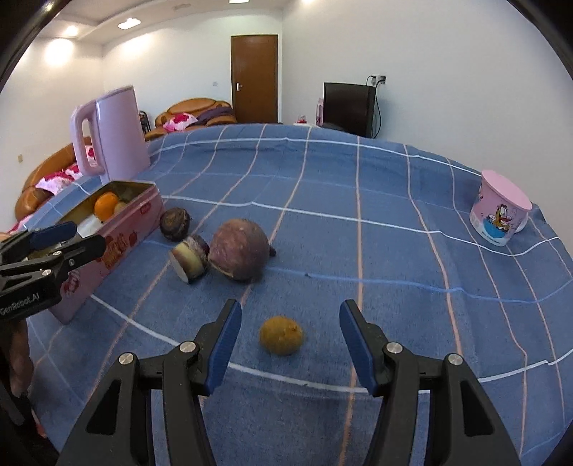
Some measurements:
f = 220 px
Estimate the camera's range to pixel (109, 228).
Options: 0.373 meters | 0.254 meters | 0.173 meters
0.173 meters
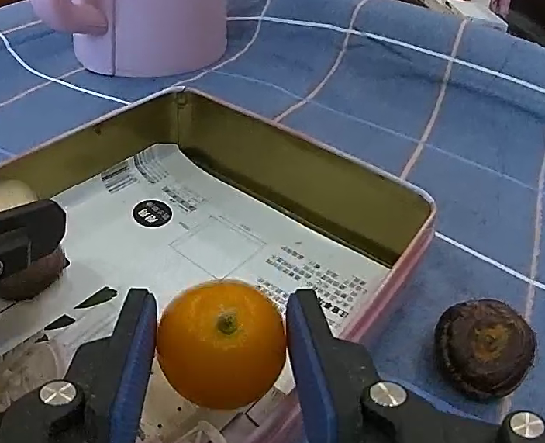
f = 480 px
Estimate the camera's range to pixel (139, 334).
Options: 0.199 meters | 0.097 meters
0.097 meters
